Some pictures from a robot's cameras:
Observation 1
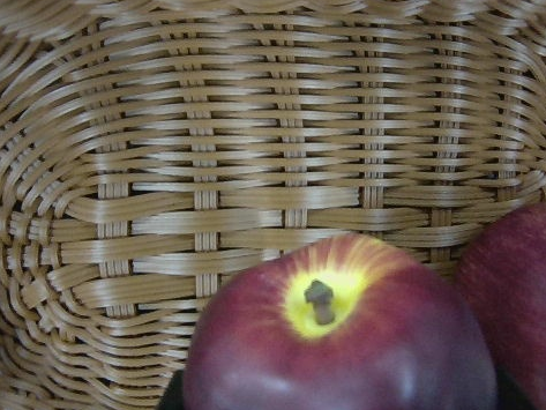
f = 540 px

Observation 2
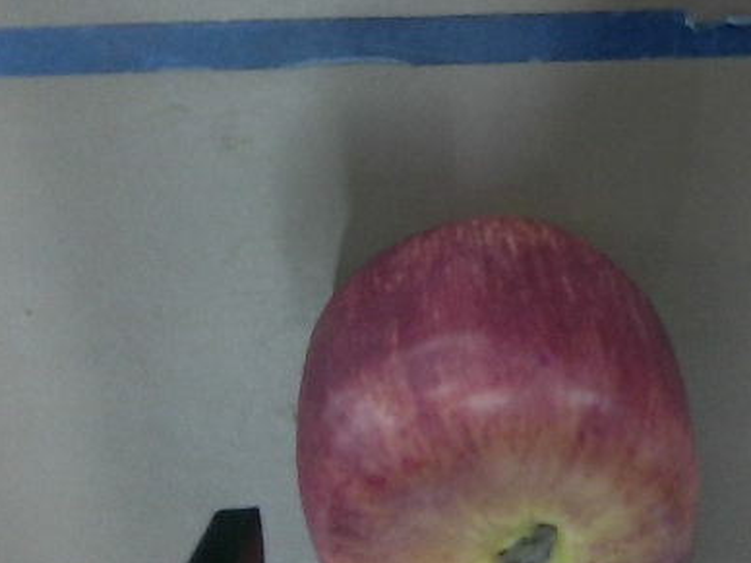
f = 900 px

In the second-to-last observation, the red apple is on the right.
